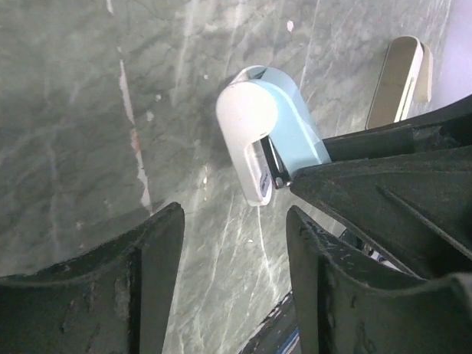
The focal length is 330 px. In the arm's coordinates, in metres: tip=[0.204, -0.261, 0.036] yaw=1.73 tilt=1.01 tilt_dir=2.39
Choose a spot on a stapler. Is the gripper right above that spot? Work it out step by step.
Stapler: at (271, 137)
Going straight down, the gripper lands at: (185, 192)
Gap right in the image ≈ 0.011 m
Gap up in the image ≈ 0.034 m
Image right, in the arm's axes = (cos(yaw), sin(yaw)) = (cos(1.73), sin(1.73)) = (-0.159, 0.987)
Image up, in the arm's axes = (-sin(yaw), cos(yaw)) = (-0.987, -0.159)
Move = gap right · image right + gap up · image up = 0.011 · (-0.159, 0.987) + 0.034 · (-0.987, -0.159) = (-0.035, 0.005) m
Target = tip + move = (0.204, -0.261) + (-0.035, 0.005) = (0.169, -0.256) m
Length of the move = √((-0.035)² + 0.005²) = 0.035 m
Lined up (within 0.02 m)? 0.035 ≥ 0.02, so no
